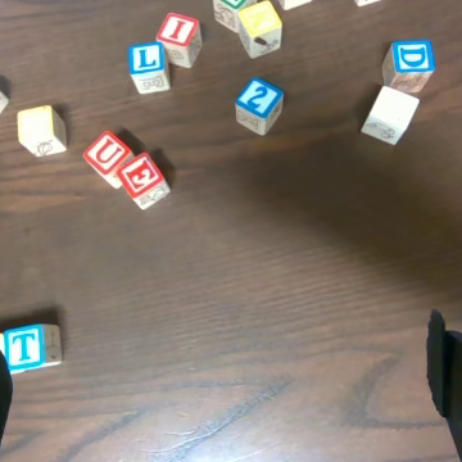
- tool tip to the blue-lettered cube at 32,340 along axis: 17 cm
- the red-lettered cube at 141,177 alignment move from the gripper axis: Left: 6 cm / down: 3 cm
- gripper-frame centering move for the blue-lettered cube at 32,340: Left: 13 cm / down: 13 cm
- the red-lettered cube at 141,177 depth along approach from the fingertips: 25 cm
